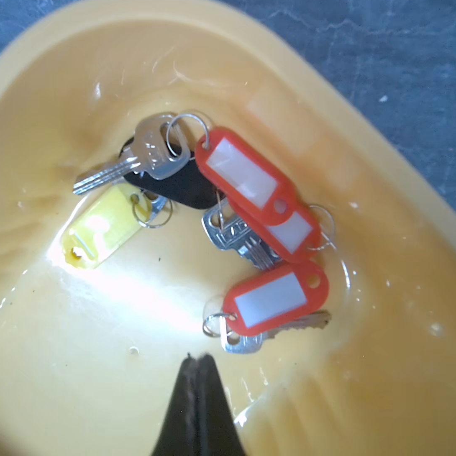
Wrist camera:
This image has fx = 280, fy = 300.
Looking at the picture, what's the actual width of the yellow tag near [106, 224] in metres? Roughly 0.022 metres.
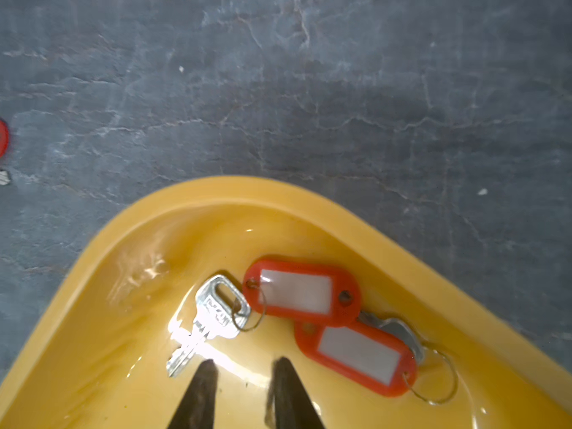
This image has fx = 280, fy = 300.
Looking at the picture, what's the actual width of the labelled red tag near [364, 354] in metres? Roughly 0.022 metres.
